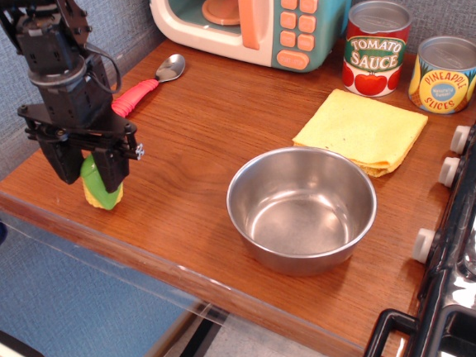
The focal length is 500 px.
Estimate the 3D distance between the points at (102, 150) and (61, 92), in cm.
5.2
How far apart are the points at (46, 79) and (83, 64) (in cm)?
2.7
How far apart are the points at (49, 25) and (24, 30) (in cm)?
1.6
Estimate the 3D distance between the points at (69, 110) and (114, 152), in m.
0.04
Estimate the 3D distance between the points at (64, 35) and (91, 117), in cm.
6.8
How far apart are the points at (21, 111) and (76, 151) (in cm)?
5.4
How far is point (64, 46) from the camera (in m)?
0.34
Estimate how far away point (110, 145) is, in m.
0.39
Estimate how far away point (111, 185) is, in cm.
41.1
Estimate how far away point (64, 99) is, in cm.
36.2
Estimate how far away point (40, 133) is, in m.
0.40
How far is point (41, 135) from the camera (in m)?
0.40
